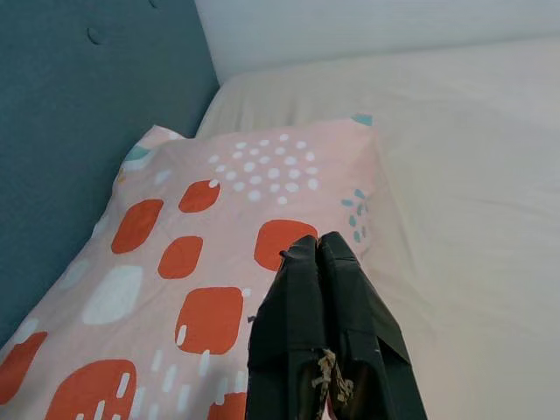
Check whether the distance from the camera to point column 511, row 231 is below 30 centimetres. no
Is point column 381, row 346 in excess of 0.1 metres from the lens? no
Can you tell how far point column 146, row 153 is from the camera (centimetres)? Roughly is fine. ~50 centimetres
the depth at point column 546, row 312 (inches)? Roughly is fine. ~15 inches
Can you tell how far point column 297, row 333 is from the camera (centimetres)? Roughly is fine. ~6 centimetres
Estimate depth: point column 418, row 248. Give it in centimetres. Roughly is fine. ~45 centimetres
